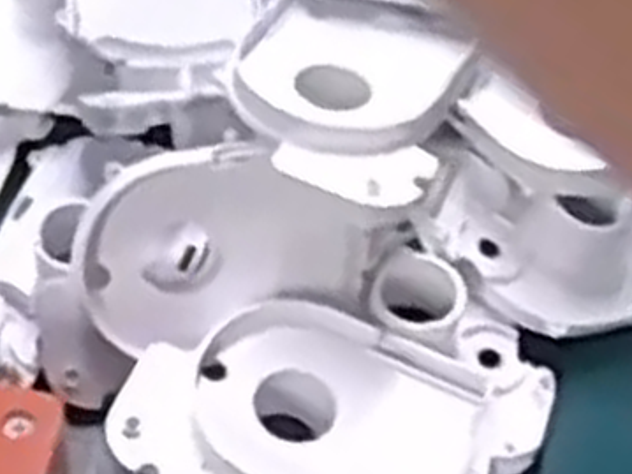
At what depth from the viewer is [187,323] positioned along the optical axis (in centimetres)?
42.5

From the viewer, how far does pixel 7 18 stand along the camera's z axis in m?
0.491

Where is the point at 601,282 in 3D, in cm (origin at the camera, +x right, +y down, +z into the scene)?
(8.7, 1.4, 44.9)

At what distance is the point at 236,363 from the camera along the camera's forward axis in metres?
0.414

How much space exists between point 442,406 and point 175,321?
0.083 meters

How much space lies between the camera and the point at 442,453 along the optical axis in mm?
410

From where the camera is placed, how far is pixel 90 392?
16.53 inches

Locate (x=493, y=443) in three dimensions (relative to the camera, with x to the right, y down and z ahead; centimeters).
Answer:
(5.2, 6.1, 42.1)

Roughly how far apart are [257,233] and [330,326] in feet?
0.124

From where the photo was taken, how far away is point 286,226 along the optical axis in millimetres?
434

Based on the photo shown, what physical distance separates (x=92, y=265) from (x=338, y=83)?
0.300 feet

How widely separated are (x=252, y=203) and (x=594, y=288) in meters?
0.109

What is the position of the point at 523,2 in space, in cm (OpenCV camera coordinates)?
(3.9, -4.4, 27.4)

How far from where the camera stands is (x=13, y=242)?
0.452m

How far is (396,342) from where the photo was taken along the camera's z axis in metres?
0.419

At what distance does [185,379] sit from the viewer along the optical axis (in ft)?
1.308
